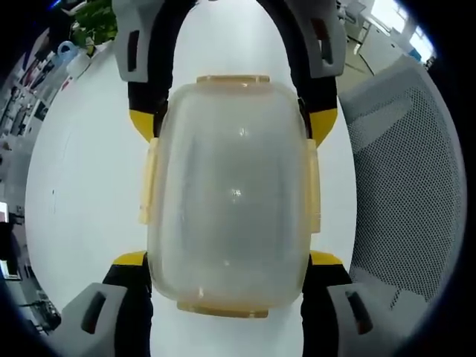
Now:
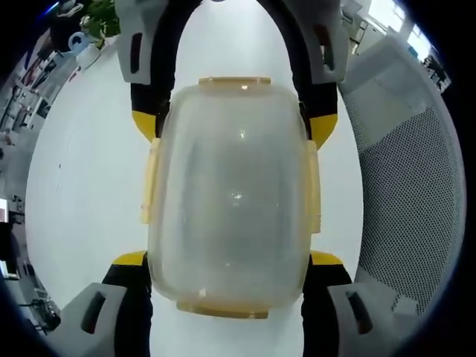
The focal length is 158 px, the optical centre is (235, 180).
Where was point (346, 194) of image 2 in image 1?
[334, 249]
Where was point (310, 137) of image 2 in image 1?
on the gripper
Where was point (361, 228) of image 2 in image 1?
hidden
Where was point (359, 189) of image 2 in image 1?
[350, 241]
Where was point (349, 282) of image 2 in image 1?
on the gripper
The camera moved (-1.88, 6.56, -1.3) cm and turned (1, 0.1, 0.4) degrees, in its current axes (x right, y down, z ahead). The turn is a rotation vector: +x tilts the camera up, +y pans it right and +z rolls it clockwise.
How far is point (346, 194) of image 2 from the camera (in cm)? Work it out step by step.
In image 1: (334, 249)
Lens distortion: too large to triangulate
Estimated depth ~ 15.7 cm
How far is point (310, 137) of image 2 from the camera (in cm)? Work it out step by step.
In image 1: it moves with the camera, so can't triangulate
Estimated depth ~ 9.8 cm
